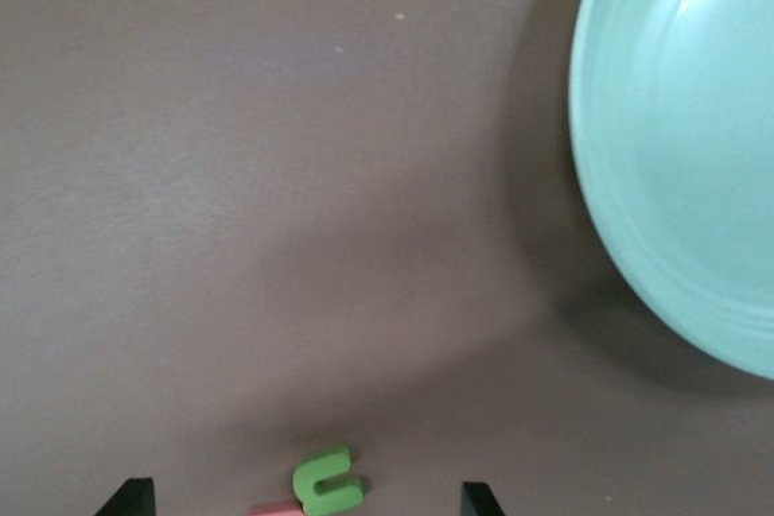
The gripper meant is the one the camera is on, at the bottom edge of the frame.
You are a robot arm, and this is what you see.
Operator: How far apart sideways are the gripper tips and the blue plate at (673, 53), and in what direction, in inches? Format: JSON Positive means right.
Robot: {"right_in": 4.8}
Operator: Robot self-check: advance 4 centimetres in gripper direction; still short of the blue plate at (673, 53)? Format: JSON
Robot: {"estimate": false}
